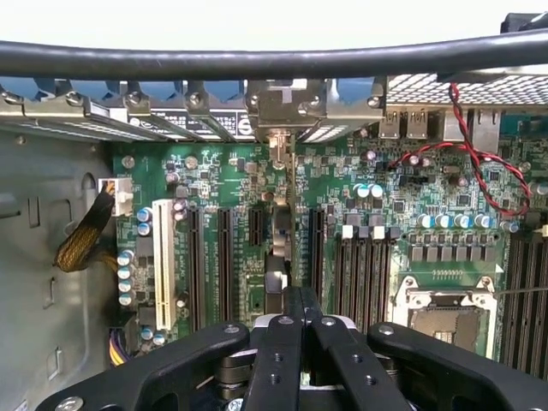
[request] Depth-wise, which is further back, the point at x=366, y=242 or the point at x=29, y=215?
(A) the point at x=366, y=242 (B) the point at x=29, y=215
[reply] A
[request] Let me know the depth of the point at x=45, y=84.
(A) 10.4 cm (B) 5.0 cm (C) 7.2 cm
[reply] A
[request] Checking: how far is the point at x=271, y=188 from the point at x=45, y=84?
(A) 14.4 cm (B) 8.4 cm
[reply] A
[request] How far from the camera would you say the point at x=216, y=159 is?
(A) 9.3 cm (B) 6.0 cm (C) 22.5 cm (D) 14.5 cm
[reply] C
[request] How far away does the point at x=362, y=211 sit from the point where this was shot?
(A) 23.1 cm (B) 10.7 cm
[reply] A
